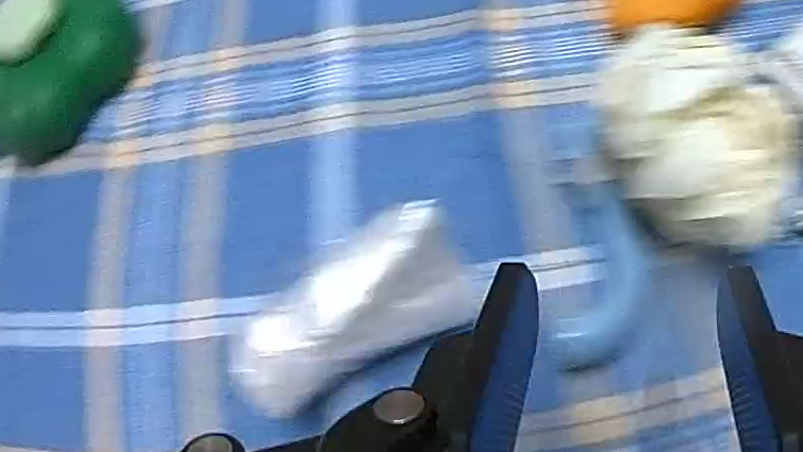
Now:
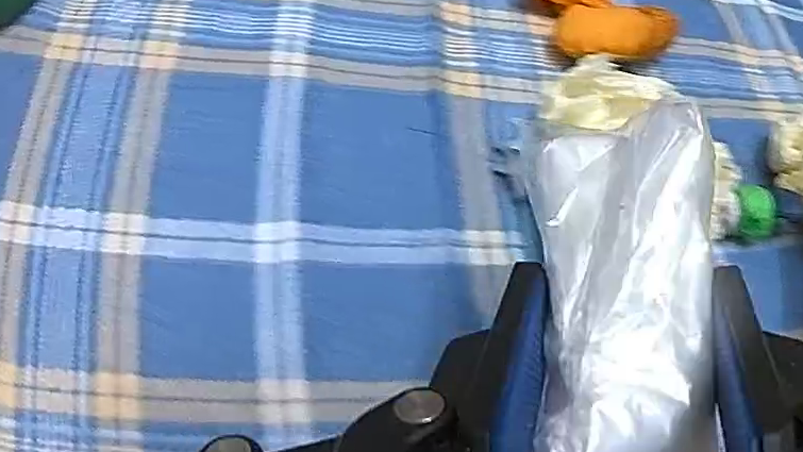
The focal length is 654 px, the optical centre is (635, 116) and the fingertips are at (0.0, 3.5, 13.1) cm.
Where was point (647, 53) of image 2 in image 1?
[715, 13]
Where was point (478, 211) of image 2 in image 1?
[541, 231]
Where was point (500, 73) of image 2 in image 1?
[558, 73]
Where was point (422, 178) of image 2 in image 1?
[481, 205]
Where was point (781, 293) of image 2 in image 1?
out of view
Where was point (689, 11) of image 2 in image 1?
out of view
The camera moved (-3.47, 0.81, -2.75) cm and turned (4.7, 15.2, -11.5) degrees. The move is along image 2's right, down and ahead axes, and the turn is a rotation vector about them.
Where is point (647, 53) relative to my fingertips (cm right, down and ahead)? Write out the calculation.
Match in image 1: (715, 13)
Lens distortion: small
With the camera's turn undone = (715, 13) rotated by (-4.7, -15.2, 11.5) degrees = (555, 68)
Shift in x = 555 − 647 = -92 px
Pixels from centre = 555 − 635 = -80 px
Depth = (focal length × move right − pixels from centre × move ahead) ÷ shift = (654 × (-3.47) − (-80) × (-2.75)) ÷ (-92) = (-2269.38 − 220) ÷ (-92) = -2489.38 ÷ (-92) = 27.1 cm
Right of the camera = (x − centre x) × depth ÷ focal length = (647 − 635) × 27.1 ÷ 654 = 0.5 cm
Down from the camera = (y − centre y) × depth ÷ focal length = (53 − 116) × 27.1 ÷ 654 = -2.6 cm
From the fingertips = (right, down, depth) − fingertips = (0.5, -2.6, 27.1) − (0.0, 3.5, 13.1) = (0.5, -6.1, 14.0) cm
Between the fingers? no
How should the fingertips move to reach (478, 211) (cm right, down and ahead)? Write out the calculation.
Match in image 1: (541, 231)
Lens distortion: small
With the camera's turn undone = (541, 231) rotated by (-4.7, -15.2, 11.5) degrees = (320, 257)
Shift in x = 320 − 478 = -158 px
Pixels from centre = 320 − 635 = -315 px
Depth = (focal length × move right − pixels from centre × move ahead) ÷ shift = (654 × (-3.47) − (-315) × (-2.75)) ÷ (-158) = (-2269.38 − 866.25) ÷ (-158) = -3135.63 ÷ (-158) = 19.8 cm
Right of the camera ≈ -4.9 cm
Down from the camera ≈ 3.0 cm
From the fingertips = (right, down, depth) − fingertips = (-4.9, 3.0, 19.8) − (0.0, 3.5, 13.1) = (-4.9, -0.5, 6.7) cm
Between the fingers? no
